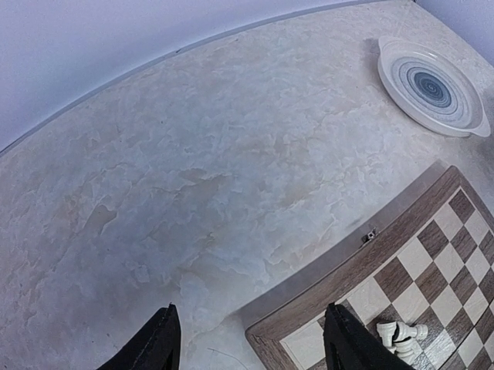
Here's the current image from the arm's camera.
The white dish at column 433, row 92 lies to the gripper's right.
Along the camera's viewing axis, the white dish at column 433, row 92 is 0.32 m out.
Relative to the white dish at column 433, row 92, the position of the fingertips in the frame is lower.
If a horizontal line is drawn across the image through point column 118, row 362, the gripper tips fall above it.
